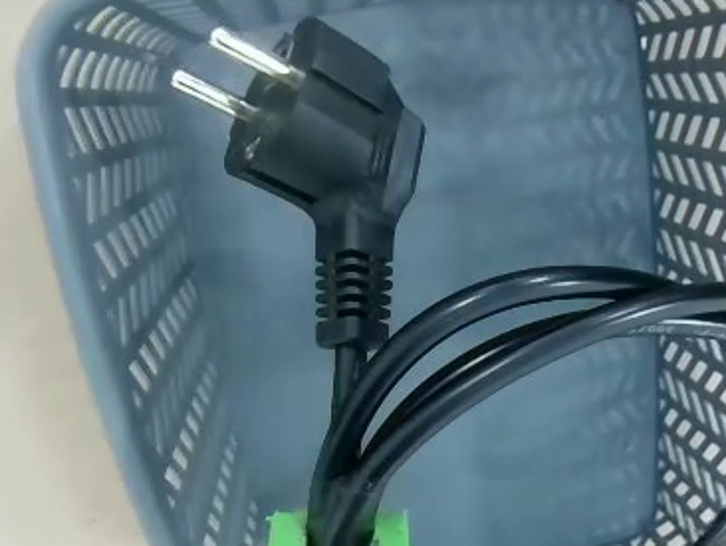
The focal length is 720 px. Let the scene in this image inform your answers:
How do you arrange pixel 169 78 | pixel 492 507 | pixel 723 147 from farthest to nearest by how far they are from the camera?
pixel 492 507 > pixel 169 78 > pixel 723 147

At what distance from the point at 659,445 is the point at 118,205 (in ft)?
0.914

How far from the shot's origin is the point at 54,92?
0.168m

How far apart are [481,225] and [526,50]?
0.077m

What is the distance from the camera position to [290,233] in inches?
11.75

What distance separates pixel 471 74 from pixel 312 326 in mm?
124

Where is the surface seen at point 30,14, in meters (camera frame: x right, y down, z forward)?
(-0.139, -0.109, 0.267)

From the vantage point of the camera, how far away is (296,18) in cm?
26.9

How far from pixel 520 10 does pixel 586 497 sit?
237mm

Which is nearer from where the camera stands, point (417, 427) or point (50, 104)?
point (417, 427)

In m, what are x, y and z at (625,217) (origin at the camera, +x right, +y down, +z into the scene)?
(0.116, -0.027, 0.308)

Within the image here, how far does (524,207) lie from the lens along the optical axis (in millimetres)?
304

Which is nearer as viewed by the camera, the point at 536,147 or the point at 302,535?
the point at 302,535

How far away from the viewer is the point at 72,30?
167mm

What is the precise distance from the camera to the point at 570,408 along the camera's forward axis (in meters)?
0.330

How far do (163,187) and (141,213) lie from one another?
1.37 inches

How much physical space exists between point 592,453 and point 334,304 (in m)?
0.248

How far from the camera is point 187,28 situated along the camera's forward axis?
0.238 metres

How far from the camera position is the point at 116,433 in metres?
0.185

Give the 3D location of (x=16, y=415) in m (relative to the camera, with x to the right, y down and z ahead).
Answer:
(-0.163, 0.061, 0.307)

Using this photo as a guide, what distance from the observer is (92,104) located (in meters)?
0.195

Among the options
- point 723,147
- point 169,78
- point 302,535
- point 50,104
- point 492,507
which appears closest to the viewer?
point 302,535
